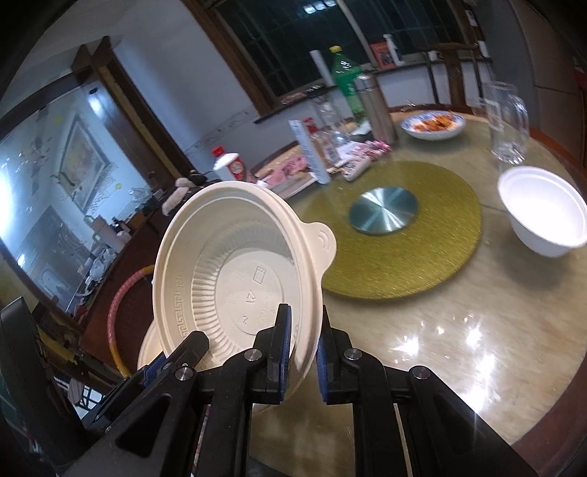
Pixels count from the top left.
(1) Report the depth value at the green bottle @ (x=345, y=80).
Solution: ~56.8 cm
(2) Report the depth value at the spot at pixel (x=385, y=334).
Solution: ~24.4 cm
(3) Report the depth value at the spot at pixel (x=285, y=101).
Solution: ~139.7 cm
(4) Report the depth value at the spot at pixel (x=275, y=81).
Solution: ~138.6 cm
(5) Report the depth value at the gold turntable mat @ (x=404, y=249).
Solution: ~28.7 cm
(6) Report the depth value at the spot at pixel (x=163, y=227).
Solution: ~132.5 cm
